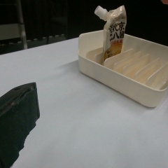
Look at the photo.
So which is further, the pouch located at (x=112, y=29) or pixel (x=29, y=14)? pixel (x=29, y=14)
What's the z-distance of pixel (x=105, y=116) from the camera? 27.2 centimeters
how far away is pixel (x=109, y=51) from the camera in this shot 33.9 centimeters
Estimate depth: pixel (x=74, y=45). 57.8 centimeters
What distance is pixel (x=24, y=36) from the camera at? 178.6 centimeters
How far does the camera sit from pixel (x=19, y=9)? 162.0 centimeters
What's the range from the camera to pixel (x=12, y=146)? 6.5 centimeters
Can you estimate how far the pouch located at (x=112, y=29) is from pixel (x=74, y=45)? 27.8 centimeters
